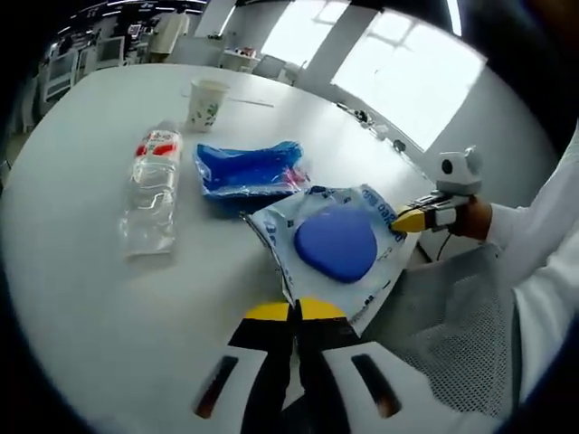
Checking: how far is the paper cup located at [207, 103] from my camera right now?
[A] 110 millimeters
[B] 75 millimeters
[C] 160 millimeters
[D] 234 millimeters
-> D
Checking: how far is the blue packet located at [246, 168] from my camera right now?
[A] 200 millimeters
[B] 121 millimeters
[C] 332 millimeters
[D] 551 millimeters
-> A
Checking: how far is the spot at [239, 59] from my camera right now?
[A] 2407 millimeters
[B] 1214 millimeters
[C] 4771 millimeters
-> A
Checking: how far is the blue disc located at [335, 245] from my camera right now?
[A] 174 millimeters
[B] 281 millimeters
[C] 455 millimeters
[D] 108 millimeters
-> A
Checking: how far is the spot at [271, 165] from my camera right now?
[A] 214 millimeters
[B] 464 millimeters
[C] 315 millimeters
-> A
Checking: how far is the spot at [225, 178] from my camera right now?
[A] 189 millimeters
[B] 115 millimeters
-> A
